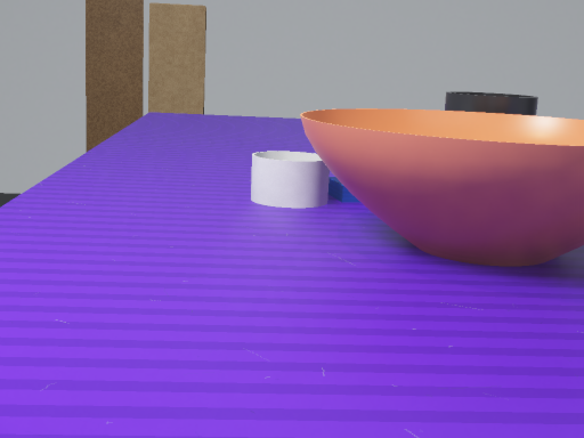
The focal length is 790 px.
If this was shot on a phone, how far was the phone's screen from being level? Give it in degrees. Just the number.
78
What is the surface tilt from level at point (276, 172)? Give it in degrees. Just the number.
90
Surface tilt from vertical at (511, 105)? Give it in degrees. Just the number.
0
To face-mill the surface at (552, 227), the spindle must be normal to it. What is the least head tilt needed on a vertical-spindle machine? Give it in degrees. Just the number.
41
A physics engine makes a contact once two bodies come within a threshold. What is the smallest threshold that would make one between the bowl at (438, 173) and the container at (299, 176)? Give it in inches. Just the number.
2
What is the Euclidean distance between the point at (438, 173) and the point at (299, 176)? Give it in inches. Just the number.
9
